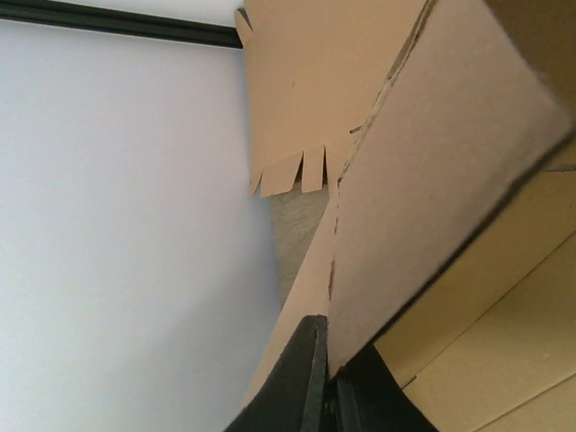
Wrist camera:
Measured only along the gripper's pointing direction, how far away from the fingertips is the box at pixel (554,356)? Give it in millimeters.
110 mm.
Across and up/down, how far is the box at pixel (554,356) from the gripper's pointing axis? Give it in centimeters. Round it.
Right by 14 cm and down by 12 cm.
